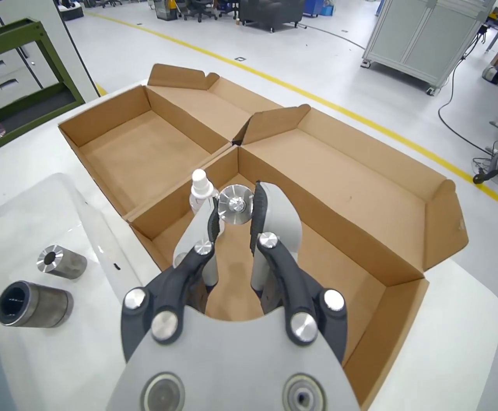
Which has fewer pixel columns between it and the image's right edge: the bottle located at (x=203, y=188) or the silver metal cylinder located at (x=56, y=260)? the bottle
For someone standing opposite the camera and facing it, is the bottle located at (x=203, y=188) to their right or left of the silver metal cylinder located at (x=56, y=260)? left
A scanner reads this picture one horizontal line at a time, beginning with the top line. Which of the bottle located at (x=203, y=188) or the silver metal cylinder located at (x=56, y=260) does it reach first? the bottle
